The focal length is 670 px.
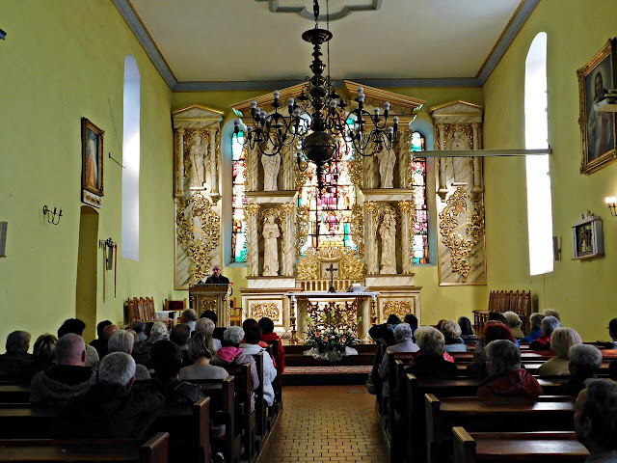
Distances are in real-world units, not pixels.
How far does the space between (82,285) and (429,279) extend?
25.4 feet

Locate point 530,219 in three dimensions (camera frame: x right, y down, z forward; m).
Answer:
(3.86, -0.21, 11.70)

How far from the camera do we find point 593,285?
8672mm

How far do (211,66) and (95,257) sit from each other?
19.7 ft

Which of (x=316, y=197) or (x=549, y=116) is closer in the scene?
(x=549, y=116)

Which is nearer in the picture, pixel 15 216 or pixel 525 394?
pixel 525 394

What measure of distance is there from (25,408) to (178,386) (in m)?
0.81

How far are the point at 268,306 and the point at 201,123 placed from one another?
14.1 feet

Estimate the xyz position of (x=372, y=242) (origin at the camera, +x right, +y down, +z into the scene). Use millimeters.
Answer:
(1357, 235, 14258)

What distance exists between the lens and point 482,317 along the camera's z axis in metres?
13.4

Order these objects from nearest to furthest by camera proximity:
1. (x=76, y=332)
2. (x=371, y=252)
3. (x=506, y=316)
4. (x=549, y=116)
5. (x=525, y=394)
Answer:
(x=525, y=394)
(x=76, y=332)
(x=506, y=316)
(x=549, y=116)
(x=371, y=252)

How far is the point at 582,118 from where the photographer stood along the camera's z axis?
876 cm

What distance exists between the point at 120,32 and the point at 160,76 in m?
2.91

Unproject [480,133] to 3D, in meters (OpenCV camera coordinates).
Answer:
(3.77, -2.14, 14.73)

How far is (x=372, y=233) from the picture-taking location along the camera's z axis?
1426 centimetres

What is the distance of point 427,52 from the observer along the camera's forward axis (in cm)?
1359

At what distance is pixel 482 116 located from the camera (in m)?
14.8

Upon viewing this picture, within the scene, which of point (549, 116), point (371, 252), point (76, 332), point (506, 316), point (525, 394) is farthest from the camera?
point (371, 252)

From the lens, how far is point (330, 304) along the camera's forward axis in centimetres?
1251

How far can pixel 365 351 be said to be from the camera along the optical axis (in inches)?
414

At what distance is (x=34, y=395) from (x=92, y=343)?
2.67m

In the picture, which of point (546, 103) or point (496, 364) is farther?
point (546, 103)

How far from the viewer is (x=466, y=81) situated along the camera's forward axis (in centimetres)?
1502
